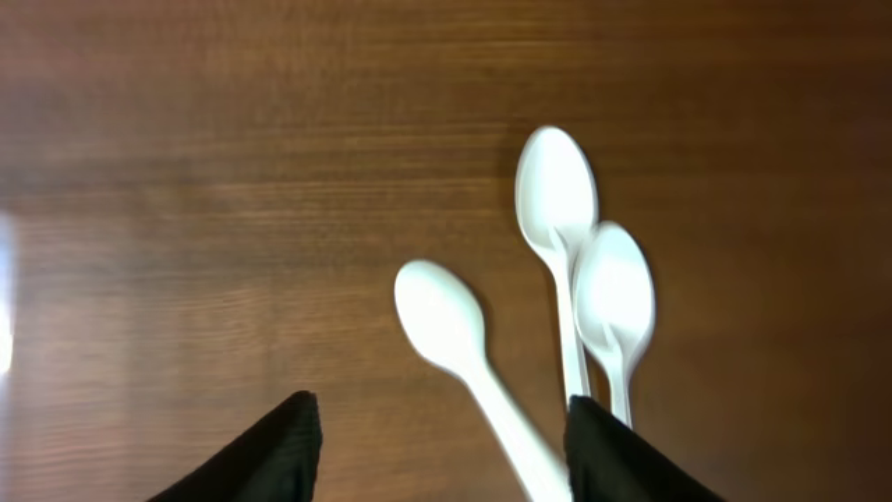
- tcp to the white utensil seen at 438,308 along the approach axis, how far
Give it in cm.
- 10.3 centimetres
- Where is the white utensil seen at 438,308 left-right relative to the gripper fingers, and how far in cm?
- Left 0.2 centimetres
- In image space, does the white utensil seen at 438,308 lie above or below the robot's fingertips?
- Above
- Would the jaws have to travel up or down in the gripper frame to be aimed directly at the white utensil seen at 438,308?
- Down
